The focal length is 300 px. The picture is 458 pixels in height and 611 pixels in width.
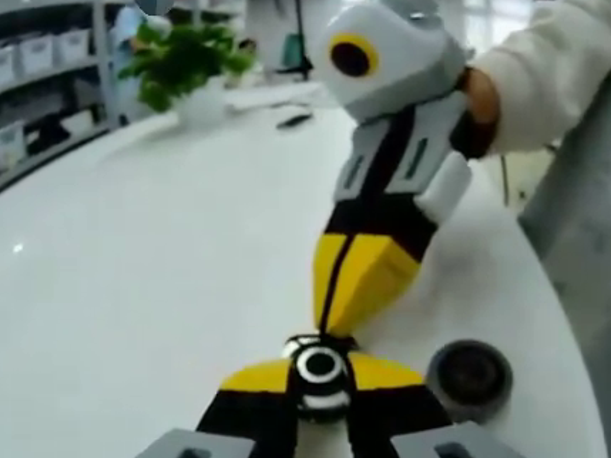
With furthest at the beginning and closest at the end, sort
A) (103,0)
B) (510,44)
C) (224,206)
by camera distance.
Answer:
(103,0), (224,206), (510,44)

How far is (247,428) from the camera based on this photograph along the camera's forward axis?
0.205 ft

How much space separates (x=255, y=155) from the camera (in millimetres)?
454

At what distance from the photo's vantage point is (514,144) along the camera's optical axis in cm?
17.7

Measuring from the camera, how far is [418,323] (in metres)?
0.160

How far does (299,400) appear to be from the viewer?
115mm

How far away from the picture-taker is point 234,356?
0.152 meters

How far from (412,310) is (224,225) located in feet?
0.598

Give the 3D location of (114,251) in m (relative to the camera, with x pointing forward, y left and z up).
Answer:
(0.251, 0.184, -0.023)

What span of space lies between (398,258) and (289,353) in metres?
0.068

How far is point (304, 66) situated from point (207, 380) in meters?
2.041

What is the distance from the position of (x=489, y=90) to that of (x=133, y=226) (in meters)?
0.341

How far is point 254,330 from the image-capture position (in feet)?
0.548

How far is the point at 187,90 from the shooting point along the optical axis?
2.083 feet

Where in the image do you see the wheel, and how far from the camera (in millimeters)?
[319, 369], 125 millimeters

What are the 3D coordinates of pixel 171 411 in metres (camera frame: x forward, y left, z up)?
(0.120, 0.067, -0.091)

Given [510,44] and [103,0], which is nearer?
[510,44]

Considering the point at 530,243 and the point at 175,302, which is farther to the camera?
the point at 530,243
